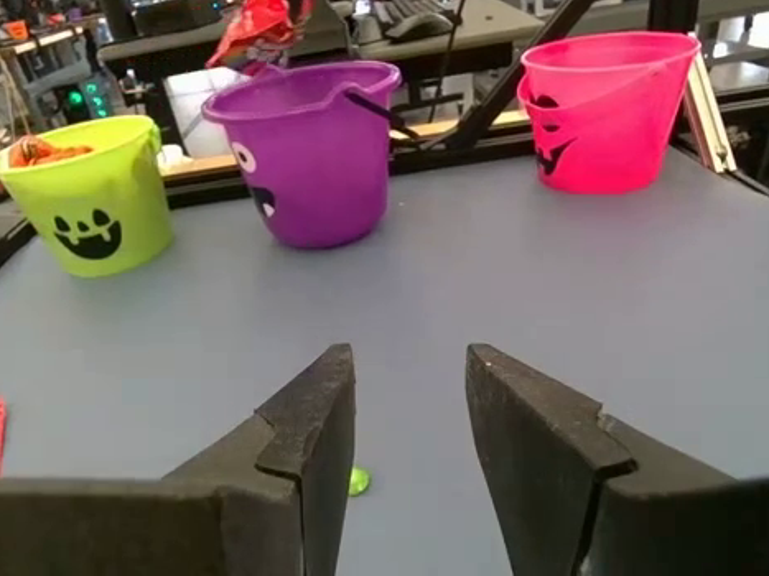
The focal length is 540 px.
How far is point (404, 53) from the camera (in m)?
0.915
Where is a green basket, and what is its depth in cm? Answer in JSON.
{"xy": [89, 198], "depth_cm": 45.6}
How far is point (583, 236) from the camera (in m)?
0.431
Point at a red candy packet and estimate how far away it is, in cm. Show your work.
Position in the image: (262, 33)
Endpoints: (234, 16), (289, 47)
Span in the image = √((289 − 234)² + (47 − 16)²) = 63 px
Physical span ≈ 4.3 cm
Distance from the camera = focal length × physical span ÷ span in the image = 540 × 4.3 ÷ 63 = 36.9 cm
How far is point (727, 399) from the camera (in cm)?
27.3
